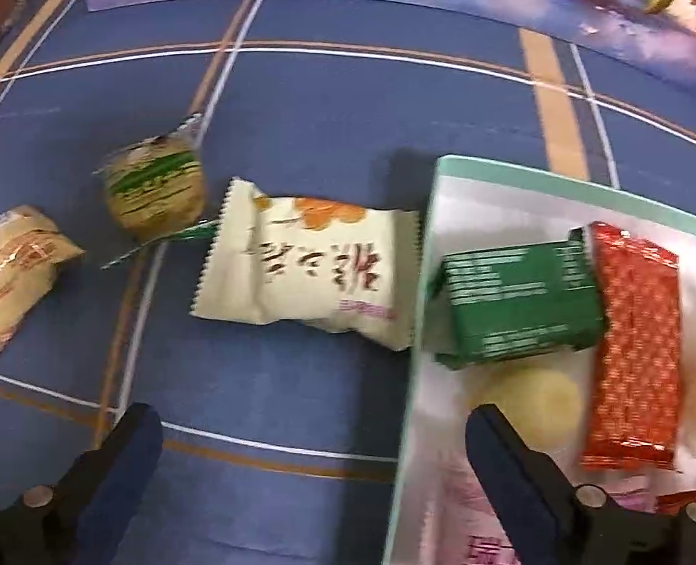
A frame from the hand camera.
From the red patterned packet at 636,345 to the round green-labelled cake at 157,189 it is 0.232 m.
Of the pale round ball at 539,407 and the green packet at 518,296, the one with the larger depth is the green packet.
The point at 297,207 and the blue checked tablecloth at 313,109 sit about 0.076 m from each other.
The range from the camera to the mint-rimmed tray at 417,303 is 0.152 m.
